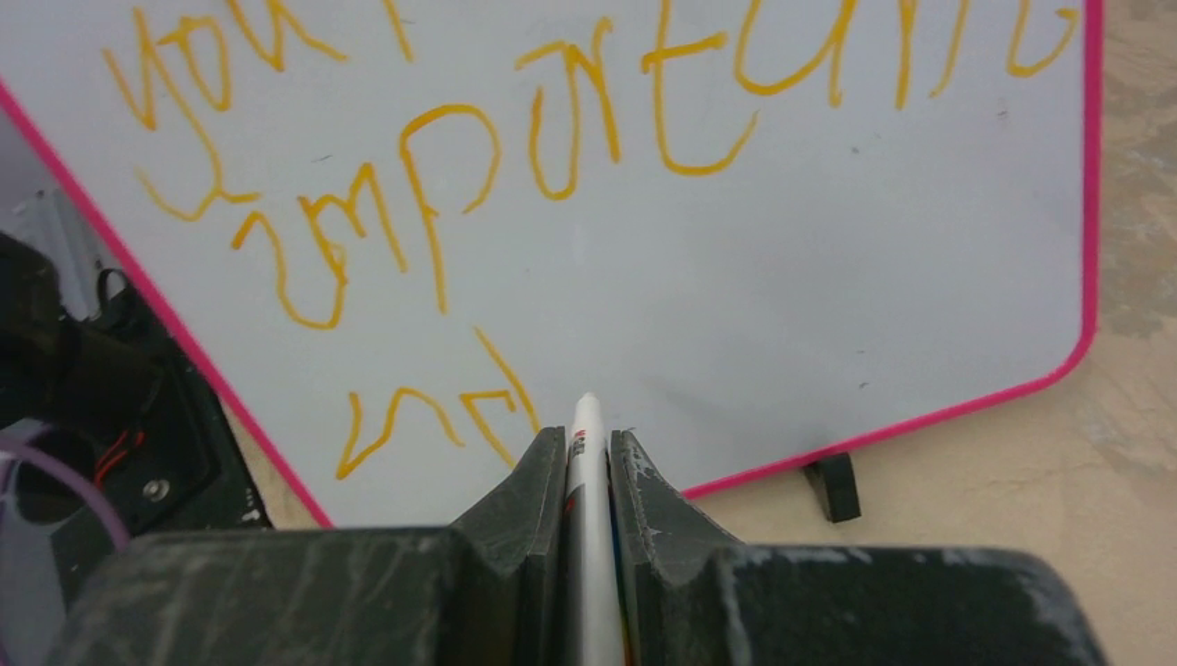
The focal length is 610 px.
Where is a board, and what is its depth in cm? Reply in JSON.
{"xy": [460, 211], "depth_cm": 21.8}
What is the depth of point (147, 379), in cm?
39.8
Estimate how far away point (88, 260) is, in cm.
50.2
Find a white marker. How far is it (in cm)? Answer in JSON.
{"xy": [594, 634], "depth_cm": 8.0}
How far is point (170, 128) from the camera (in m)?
0.201
